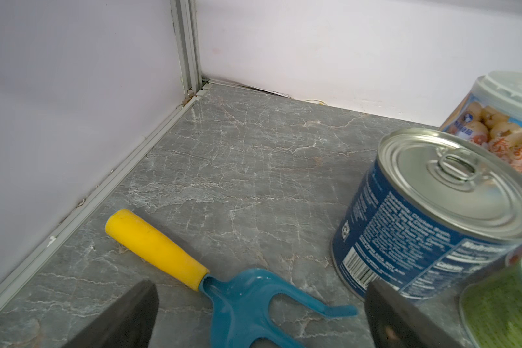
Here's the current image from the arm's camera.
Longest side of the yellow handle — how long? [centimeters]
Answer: 9.8 centimeters
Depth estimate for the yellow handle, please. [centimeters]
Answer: 19.1 centimeters
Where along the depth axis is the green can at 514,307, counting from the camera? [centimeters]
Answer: 14.3 centimeters
